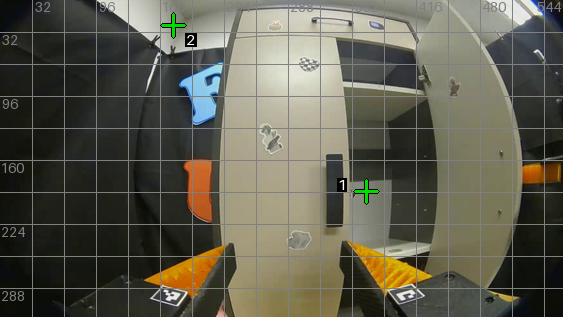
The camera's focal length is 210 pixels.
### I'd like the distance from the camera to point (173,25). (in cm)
108.5 cm.

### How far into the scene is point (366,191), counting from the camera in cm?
58.2 cm.

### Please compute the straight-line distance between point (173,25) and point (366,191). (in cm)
173.5 cm.

